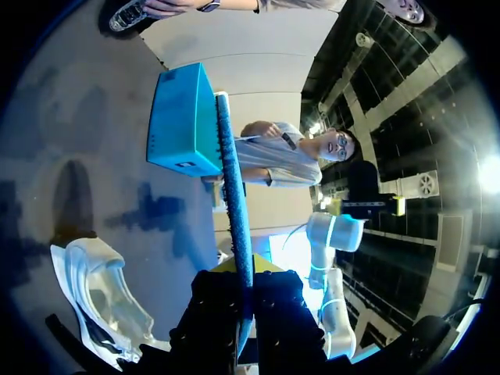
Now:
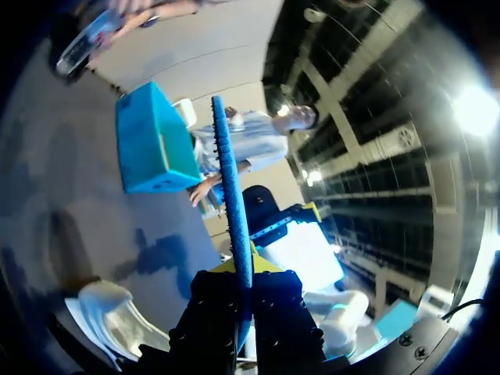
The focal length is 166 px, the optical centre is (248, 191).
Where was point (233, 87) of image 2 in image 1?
[273, 92]
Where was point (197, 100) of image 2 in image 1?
[234, 96]
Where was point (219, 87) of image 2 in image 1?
[259, 89]
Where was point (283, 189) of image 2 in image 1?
[296, 206]
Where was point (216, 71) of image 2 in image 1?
[260, 72]
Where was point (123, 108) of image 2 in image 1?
[165, 81]
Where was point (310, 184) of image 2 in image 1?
[322, 207]
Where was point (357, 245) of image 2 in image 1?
[350, 280]
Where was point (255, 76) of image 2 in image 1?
[296, 88]
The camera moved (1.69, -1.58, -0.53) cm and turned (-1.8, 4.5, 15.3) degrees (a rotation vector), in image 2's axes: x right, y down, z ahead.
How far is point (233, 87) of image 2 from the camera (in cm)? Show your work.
Match in image 1: (273, 92)
Lens distortion: too large to triangulate
Depth by eye ~ 213.5 cm
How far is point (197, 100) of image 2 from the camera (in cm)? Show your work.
Match in image 1: (234, 96)
Lens distortion: too large to triangulate
Depth by eye ~ 215.5 cm
